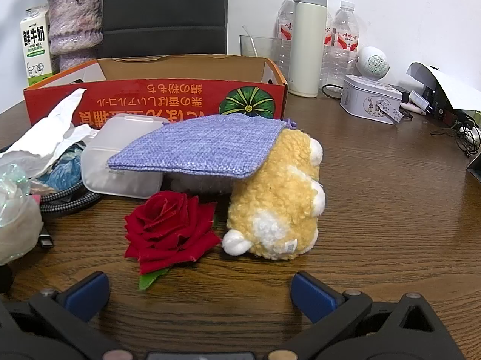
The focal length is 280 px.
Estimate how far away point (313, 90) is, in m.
0.472
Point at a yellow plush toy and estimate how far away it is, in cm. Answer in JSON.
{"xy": [280, 216], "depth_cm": 14.6}
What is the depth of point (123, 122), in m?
0.233
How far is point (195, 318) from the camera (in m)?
0.139
